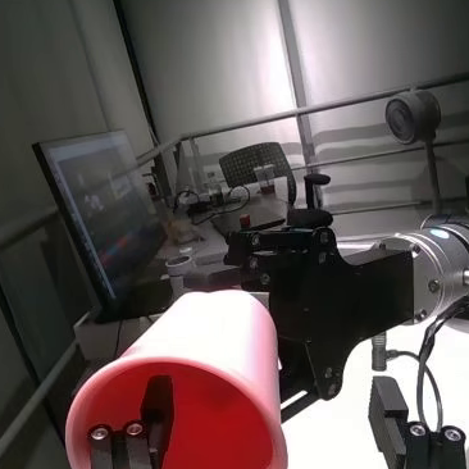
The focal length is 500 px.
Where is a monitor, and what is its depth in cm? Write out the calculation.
Position in the image: (91, 171)
Endpoints: (78, 138), (138, 277)
Size in the image = sqrt((138 - 78)**2 + (277 - 138)**2) = 151 px
Physical size ~ 34.6 cm
Distance = focal length * physical size / size in the image = 500 * 34.6 / 151 = 114.6 cm
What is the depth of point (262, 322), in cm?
20.1
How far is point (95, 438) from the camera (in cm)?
14.2
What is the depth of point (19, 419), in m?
1.00
